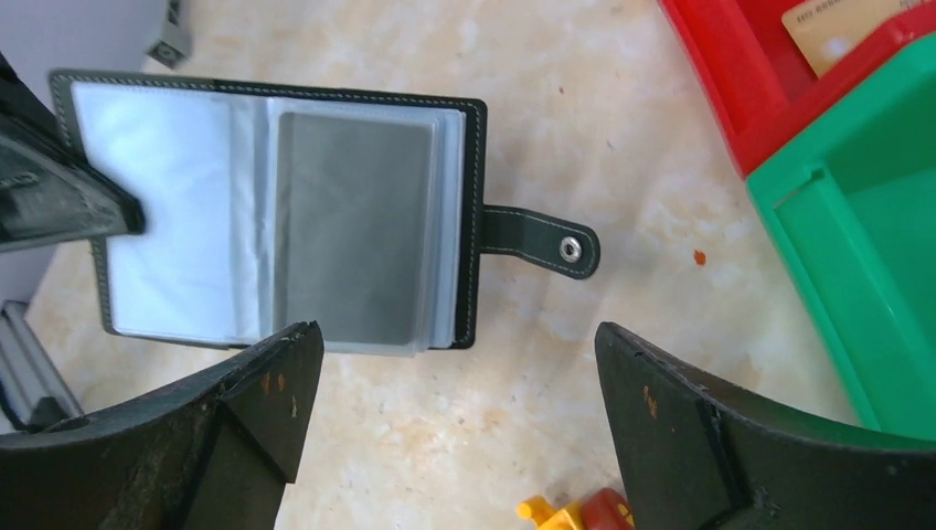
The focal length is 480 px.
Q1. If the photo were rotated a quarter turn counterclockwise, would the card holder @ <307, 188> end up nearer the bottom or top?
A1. Bottom.

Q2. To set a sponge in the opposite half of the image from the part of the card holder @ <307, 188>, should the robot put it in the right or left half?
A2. Right.

